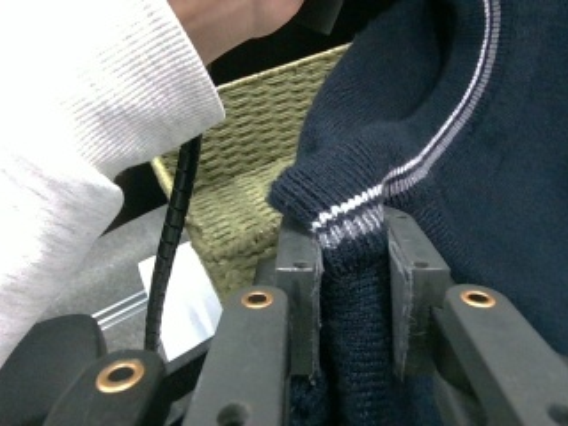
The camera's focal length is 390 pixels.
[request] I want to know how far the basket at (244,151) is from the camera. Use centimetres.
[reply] I'd estimate 47.5 centimetres.
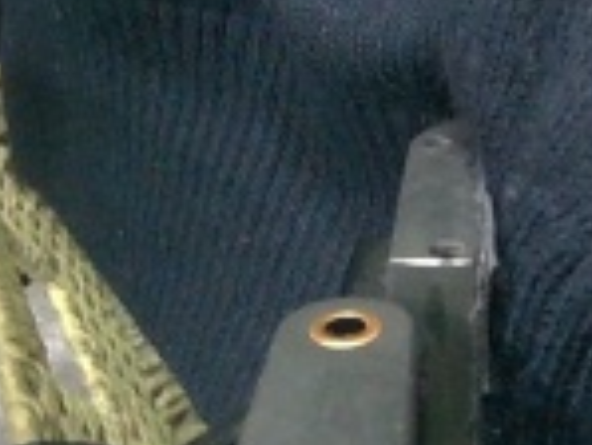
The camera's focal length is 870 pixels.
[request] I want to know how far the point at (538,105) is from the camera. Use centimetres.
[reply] I'd estimate 8.5 centimetres.
